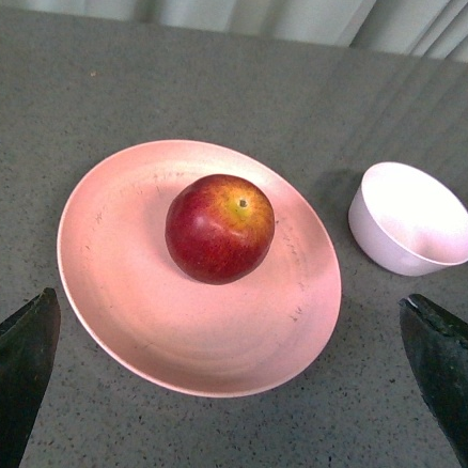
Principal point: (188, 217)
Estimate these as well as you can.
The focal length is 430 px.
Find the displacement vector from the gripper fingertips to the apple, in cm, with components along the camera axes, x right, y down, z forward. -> [1.4, -2.0, 19.0]
